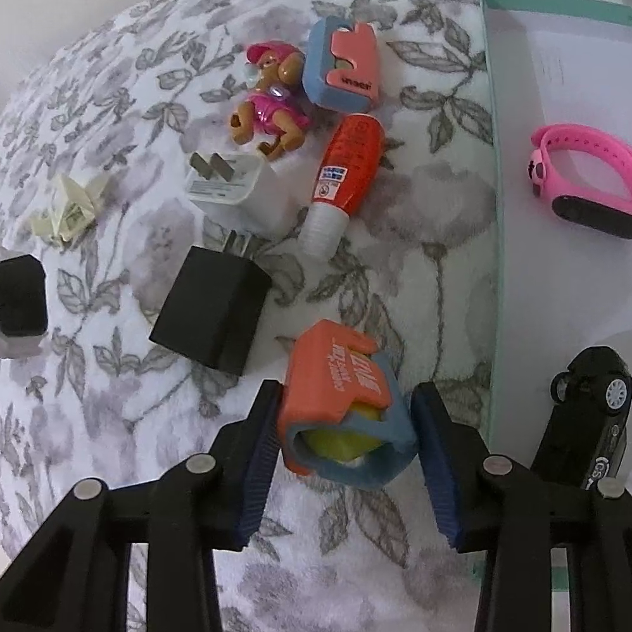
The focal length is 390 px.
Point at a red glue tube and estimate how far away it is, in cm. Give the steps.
Position in the image: (349, 166)
Endpoints: (317, 175), (363, 197)
Apparent span = sqrt((363 - 317)^2 + (197 - 175)^2) = 51 px
Physical span: about 2.4 cm
Distance = focal length * physical span / apparent span = 390 * 2.4 / 51 = 18.4 cm
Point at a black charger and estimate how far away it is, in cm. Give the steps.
Position in the image: (208, 318)
Endpoints: (193, 359), (241, 254)
Apparent span = sqrt((241 - 193)^2 + (359 - 254)^2) = 115 px
Physical span: about 5.0 cm
Distance = focal length * physical span / apparent span = 390 * 5.0 / 115 = 17.0 cm
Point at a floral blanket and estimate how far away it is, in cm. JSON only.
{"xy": [345, 575], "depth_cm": 13.6}
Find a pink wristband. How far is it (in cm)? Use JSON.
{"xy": [606, 212], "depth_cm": 13.1}
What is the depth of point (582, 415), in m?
0.11
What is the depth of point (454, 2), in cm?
21.4
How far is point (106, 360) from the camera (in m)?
0.21
